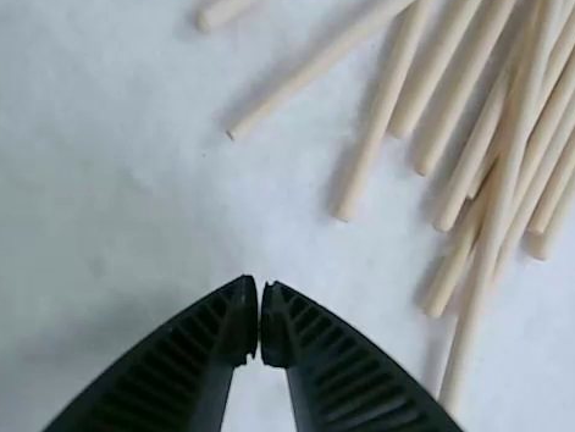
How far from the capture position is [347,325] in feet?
0.370

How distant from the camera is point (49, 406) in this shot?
133 mm

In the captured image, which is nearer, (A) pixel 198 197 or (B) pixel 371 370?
(B) pixel 371 370

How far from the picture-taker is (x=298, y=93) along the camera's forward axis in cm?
15.3

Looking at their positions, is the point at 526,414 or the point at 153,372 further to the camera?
the point at 526,414

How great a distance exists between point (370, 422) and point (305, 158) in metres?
0.083

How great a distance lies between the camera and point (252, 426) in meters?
0.150

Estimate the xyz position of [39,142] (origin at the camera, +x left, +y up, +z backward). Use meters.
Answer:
(0.059, 0.018, -0.132)

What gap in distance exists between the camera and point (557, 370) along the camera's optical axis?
0.184 meters

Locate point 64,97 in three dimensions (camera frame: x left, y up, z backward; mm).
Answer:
(54, 29, -134)

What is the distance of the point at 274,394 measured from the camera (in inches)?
5.98

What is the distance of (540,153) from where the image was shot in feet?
0.564

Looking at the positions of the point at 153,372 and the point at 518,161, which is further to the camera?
the point at 518,161

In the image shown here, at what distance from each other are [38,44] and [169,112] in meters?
0.033

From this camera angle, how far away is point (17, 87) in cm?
13.1

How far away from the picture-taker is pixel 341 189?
0.157m

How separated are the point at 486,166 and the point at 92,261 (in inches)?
4.55

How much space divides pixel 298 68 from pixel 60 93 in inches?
2.39

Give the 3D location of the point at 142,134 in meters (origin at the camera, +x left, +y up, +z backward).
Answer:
(0.036, 0.020, -0.139)

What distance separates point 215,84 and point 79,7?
3.7cm

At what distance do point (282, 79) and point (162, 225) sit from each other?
5.1 centimetres
